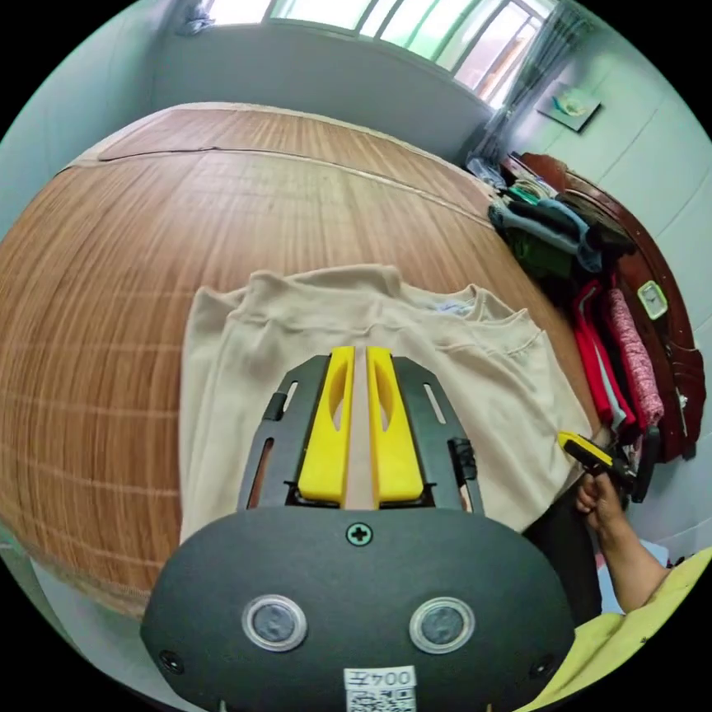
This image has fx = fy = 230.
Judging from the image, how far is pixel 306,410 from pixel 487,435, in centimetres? distance from pixel 306,410 to pixel 487,435 is roughly 24.4 cm
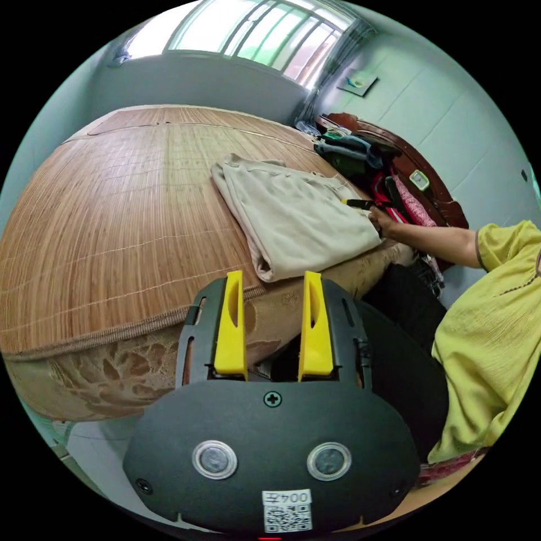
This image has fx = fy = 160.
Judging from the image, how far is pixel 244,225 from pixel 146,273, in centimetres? distance from pixel 244,225 to pixel 146,273 is roughly 15.8 cm
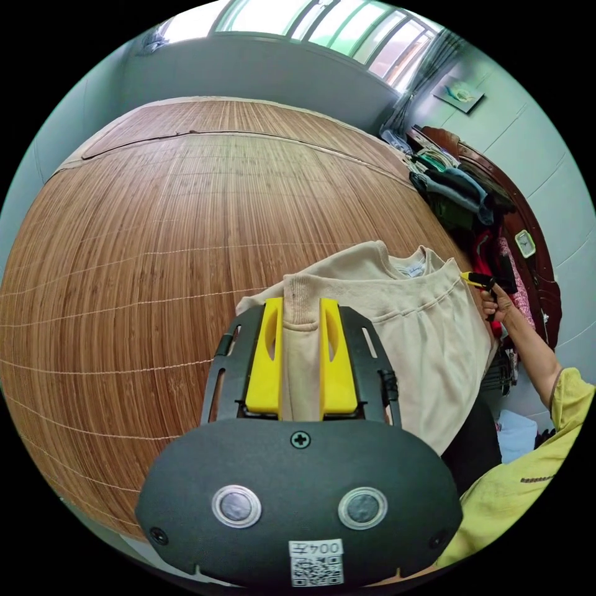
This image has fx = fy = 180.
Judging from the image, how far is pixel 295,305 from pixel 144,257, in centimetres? distance from pixel 295,305 to pixel 144,257 is roughly 19.6 cm
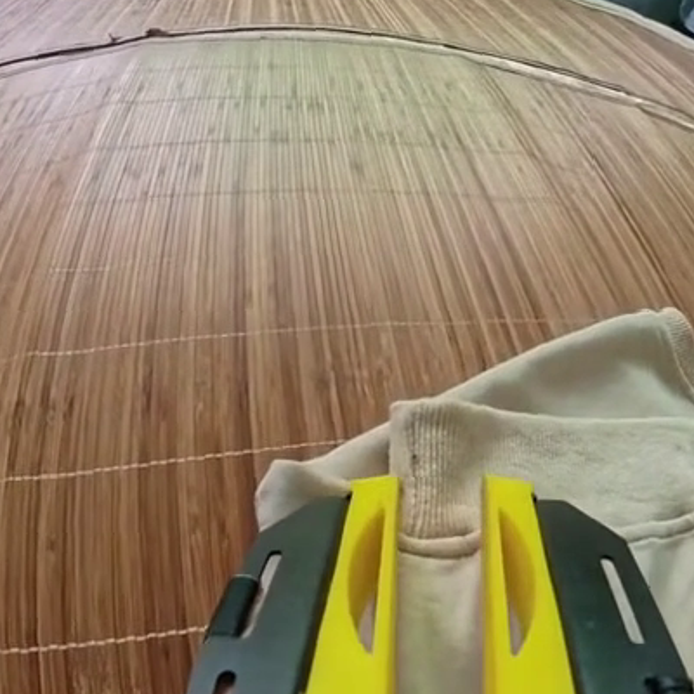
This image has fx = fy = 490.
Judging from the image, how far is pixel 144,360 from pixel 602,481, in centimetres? distance from pixel 144,360 to pixel 602,481 is roughly 21.7 cm
